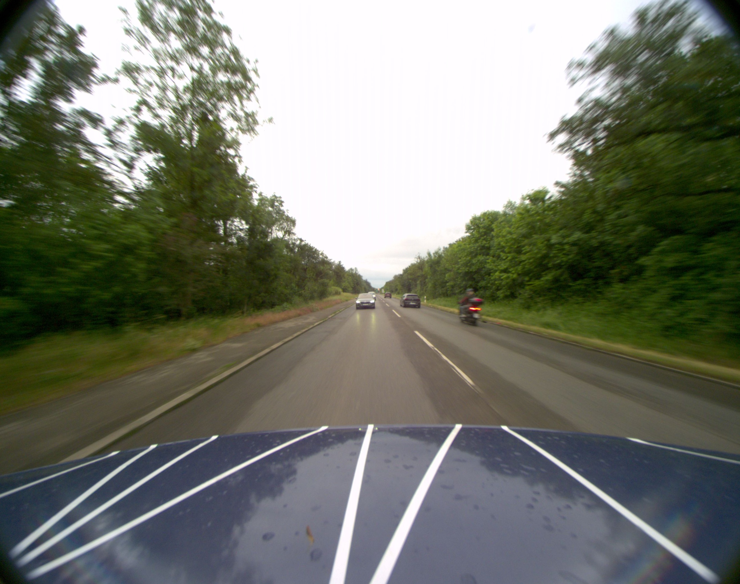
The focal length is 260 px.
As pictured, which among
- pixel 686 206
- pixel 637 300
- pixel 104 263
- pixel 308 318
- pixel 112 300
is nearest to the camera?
pixel 104 263

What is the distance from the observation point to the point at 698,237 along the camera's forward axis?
8.81 meters

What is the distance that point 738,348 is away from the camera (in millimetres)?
6281

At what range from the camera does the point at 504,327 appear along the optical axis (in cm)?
1189

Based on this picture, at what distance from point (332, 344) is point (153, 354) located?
4507mm

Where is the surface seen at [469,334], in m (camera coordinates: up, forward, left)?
(-1.54, 10.20, -3.86)

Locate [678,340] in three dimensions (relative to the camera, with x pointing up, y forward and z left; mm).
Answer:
(-1358, 7781, -9193)

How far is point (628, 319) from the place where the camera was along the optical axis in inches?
407

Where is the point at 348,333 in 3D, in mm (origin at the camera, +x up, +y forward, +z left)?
(-1562, 10515, 927)

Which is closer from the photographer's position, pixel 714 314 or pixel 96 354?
pixel 96 354

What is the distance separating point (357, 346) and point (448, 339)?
3342 mm

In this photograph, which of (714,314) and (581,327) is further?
(581,327)

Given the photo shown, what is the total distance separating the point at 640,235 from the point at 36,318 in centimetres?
1841

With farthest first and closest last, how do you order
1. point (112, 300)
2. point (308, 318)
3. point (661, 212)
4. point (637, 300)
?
point (308, 318) > point (637, 300) > point (661, 212) > point (112, 300)

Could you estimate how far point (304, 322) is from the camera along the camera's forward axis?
14.0 meters

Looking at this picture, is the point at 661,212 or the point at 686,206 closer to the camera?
the point at 686,206

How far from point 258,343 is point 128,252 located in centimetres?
415

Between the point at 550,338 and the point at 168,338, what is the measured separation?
11.7 meters

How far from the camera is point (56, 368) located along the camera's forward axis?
4403 millimetres

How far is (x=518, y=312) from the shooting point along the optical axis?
51.3 ft

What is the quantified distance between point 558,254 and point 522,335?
7.25m

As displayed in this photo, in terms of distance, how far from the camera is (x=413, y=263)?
61.6 m

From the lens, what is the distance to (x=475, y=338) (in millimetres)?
9356
